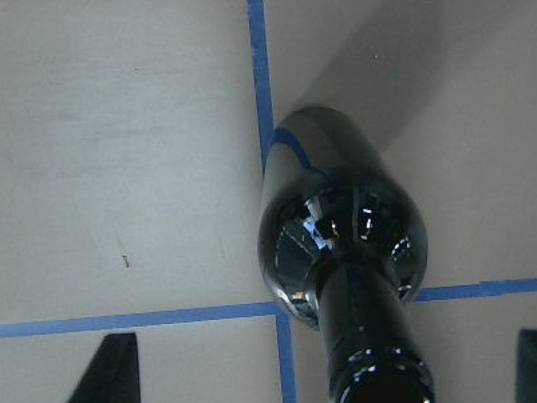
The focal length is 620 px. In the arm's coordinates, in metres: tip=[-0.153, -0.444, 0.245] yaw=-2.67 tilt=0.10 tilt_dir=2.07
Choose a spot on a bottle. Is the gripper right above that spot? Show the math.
Bottle: pixel (342, 244)
Spot straight below the gripper: (306, 225)
Gap right in the picture ≈ 0.012 m
Gap up in the picture ≈ -0.004 m
Picture right, in the arm's axes = (cos(yaw), sin(yaw)) = (cos(-2.67), sin(-2.67)) = (-0.891, -0.454)
Picture up, in the arm's axes = (-sin(yaw), cos(yaw)) = (0.454, -0.891)
Move = gap right × picture right + gap up × picture up = 0.012 × (-0.891, -0.454) + (-0.004) × (0.454, -0.891) = (-0.013, -0.002) m
Target = tip + move = (-0.153, -0.444) + (-0.013, -0.002) = (-0.166, -0.446) m
Distance to move = √((-0.013)² + (-0.002)²) = 0.013 m
Lined up (within 0.02 m)? 0.013 < 0.02, so yes
